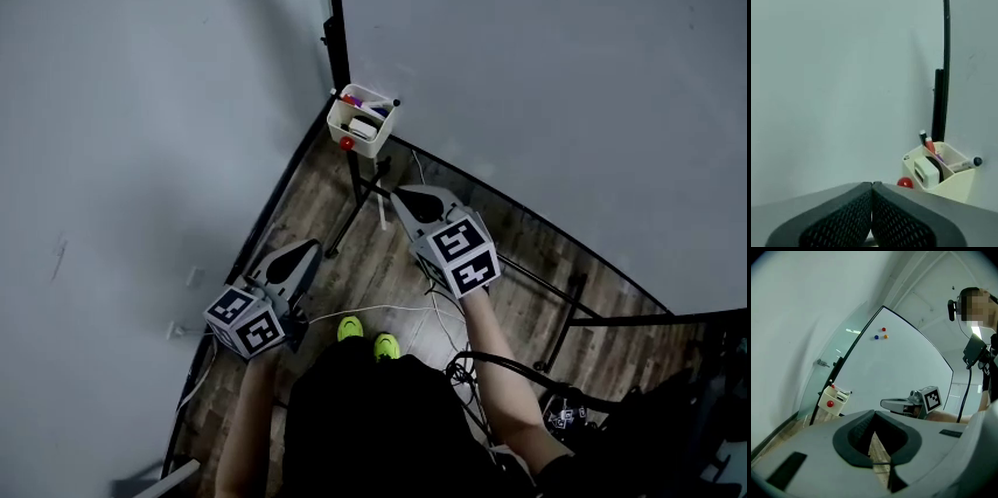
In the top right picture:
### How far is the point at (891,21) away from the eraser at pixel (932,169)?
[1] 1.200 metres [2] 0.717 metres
[2] 0.717 metres

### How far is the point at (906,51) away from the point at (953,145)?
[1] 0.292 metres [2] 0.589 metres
[2] 0.589 metres

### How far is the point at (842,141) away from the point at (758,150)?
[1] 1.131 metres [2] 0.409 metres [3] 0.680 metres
[2] 0.409 metres

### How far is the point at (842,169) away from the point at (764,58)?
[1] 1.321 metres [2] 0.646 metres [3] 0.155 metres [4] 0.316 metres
[2] 0.646 metres

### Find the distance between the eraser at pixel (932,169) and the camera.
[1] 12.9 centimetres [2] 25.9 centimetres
[2] 25.9 centimetres

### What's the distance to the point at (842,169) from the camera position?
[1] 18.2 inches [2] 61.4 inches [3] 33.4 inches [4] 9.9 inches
[3] 33.4 inches

